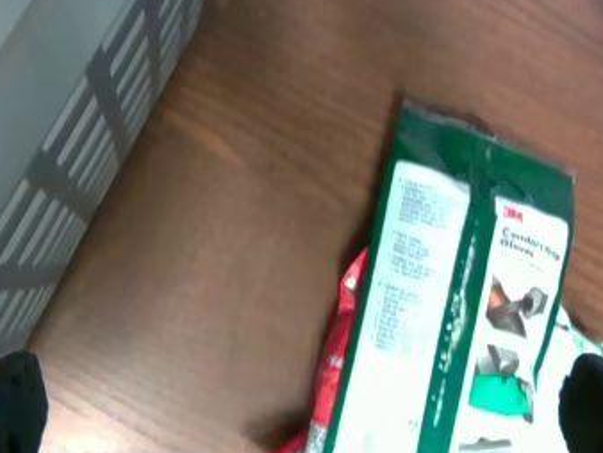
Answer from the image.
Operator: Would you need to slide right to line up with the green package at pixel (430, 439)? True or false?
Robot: True.
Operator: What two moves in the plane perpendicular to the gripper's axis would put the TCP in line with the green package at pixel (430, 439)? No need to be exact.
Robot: Right 0.08 m and down 0.21 m.
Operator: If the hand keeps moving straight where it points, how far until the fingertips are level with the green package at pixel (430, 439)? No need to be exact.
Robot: 0.16 m.
